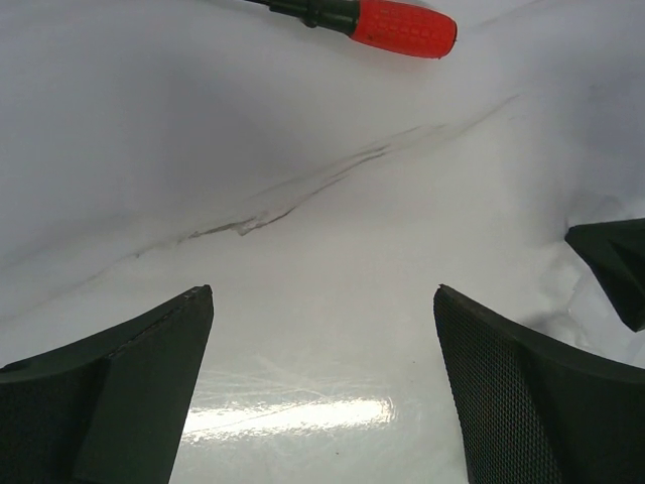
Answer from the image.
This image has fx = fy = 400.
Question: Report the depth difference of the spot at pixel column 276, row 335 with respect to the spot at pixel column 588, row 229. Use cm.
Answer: roughly -4.3 centimetres

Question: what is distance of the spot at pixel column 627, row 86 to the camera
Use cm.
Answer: roughly 28.4 centimetres

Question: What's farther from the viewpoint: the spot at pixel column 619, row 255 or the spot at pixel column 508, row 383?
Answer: the spot at pixel column 619, row 255

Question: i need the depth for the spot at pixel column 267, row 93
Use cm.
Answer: roughly 19.4 centimetres

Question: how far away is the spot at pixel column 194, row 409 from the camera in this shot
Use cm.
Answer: roughly 19.6 centimetres

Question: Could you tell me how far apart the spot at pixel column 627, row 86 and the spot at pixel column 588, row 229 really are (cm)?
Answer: roughly 12.2 centimetres

